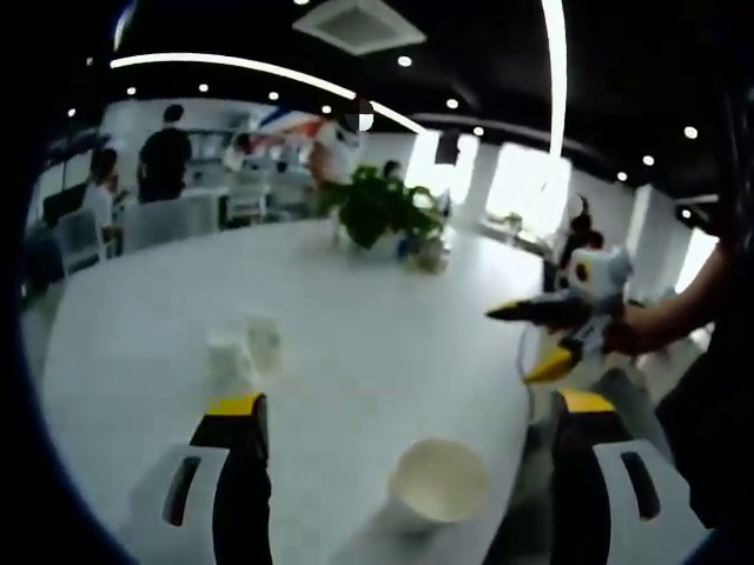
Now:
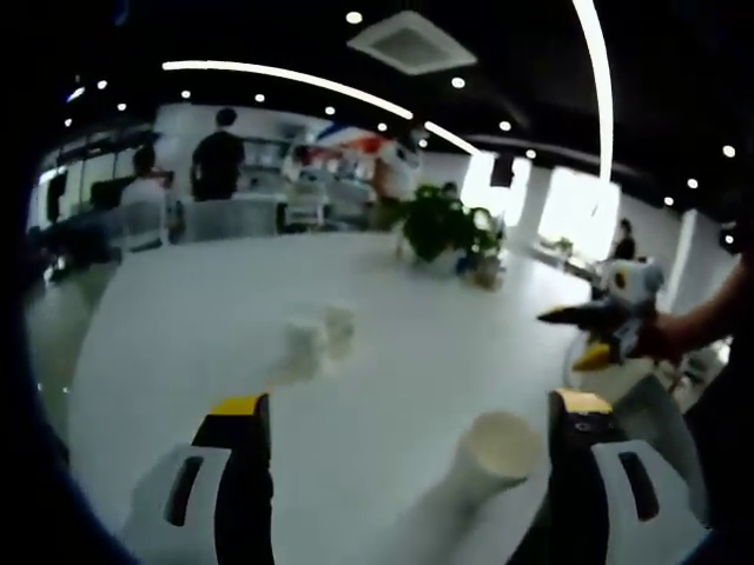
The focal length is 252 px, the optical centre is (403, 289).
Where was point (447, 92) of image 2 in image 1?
[393, 71]
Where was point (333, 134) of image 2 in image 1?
[277, 120]
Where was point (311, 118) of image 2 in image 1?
[254, 104]
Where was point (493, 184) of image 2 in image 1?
[437, 162]
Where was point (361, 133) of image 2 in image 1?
[305, 117]
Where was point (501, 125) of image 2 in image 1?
[448, 103]
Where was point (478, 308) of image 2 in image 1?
[421, 296]
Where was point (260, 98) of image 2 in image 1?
[204, 88]
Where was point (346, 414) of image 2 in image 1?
[279, 437]
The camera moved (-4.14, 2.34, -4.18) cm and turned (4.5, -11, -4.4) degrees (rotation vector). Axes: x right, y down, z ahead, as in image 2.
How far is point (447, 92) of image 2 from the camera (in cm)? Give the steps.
Match in image 1: (393, 71)
Lens distortion: too large to triangulate
Depth ≈ 297.3 cm
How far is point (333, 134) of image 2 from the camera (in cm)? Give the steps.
Match in image 1: (277, 120)
Lens distortion: too large to triangulate
Depth ≈ 452.3 cm
